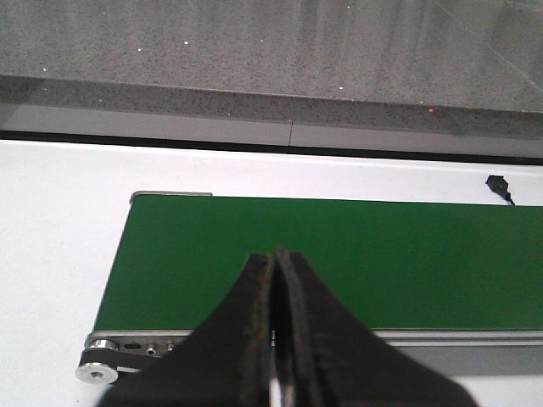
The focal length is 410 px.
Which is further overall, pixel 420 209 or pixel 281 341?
pixel 420 209

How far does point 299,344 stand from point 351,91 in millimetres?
535

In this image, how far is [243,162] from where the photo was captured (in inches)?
23.12

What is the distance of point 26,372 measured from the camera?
33.8 cm

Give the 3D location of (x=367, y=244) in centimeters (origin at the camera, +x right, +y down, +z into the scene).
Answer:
(8.9, 5.6, 38.8)

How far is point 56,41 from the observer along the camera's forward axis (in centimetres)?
61.2

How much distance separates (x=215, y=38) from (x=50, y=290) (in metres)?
0.459

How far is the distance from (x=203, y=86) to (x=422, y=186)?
1.075 feet

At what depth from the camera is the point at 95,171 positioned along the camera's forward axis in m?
0.541

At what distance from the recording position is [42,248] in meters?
0.436

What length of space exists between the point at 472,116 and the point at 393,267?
31.4 cm

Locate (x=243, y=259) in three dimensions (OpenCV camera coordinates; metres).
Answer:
(-0.025, 0.066, 0.362)

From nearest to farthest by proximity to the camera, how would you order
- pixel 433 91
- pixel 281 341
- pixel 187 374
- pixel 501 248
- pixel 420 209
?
1. pixel 187 374
2. pixel 281 341
3. pixel 501 248
4. pixel 420 209
5. pixel 433 91

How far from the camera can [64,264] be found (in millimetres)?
424

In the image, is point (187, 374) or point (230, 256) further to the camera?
point (230, 256)

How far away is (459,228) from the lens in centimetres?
41.6

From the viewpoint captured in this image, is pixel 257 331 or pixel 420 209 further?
pixel 420 209

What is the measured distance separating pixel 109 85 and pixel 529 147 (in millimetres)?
608

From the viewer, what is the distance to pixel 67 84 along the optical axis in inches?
20.99

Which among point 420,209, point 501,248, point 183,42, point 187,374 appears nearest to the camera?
point 187,374

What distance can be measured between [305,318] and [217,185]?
1.540 feet

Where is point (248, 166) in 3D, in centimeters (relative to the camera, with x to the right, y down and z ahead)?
(-3.4, -2.5, 58.0)

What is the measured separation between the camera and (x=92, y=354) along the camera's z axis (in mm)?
281
